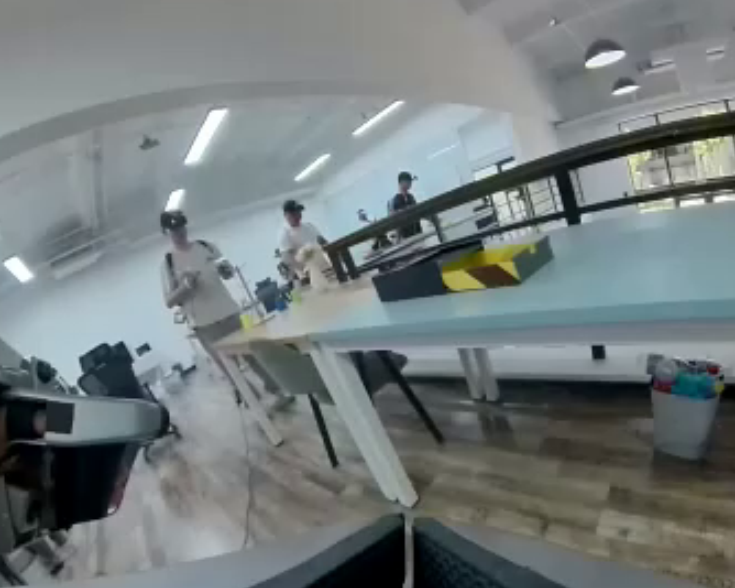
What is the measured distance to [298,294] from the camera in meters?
2.060

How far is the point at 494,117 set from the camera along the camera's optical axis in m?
4.961

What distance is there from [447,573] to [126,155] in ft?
14.892

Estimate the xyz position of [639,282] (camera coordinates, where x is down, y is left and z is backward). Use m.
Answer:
(-0.030, -0.390, -0.394)

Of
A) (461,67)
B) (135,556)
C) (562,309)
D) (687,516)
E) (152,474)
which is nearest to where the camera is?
(562,309)

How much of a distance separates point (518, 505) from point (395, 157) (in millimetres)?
5910

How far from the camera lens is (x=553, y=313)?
0.431m

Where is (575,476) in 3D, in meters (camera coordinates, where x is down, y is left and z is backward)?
(0.586, -0.683, -0.858)

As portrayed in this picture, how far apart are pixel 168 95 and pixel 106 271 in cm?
424.7

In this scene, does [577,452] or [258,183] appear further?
[258,183]

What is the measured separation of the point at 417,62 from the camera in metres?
3.083

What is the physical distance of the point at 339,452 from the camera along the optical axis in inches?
64.16

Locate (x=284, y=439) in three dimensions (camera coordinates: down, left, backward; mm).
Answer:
(928, 556, -2015)

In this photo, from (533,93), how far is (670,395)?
5971 mm

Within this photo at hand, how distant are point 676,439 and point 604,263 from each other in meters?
0.729

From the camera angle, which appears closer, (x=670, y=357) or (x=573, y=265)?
(x=573, y=265)

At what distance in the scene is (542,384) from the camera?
4.727 feet

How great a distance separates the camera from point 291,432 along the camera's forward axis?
2067mm

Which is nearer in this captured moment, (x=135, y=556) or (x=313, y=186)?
(x=135, y=556)

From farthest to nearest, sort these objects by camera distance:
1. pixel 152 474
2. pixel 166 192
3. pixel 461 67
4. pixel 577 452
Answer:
pixel 166 192, pixel 461 67, pixel 152 474, pixel 577 452

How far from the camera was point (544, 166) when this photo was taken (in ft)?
3.786

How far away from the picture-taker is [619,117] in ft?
15.760

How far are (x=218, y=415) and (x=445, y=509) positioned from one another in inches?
105.50
